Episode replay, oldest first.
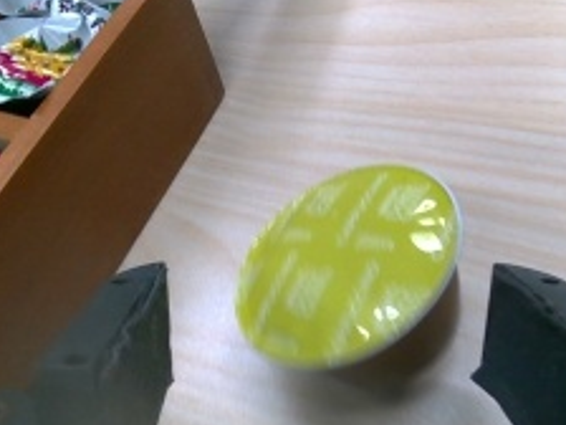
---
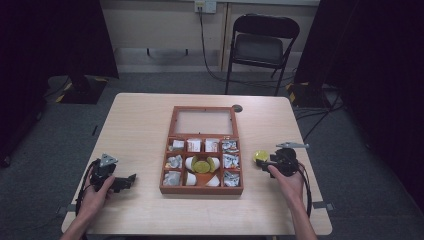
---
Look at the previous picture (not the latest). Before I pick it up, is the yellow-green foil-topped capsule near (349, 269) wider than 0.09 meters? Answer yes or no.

No.

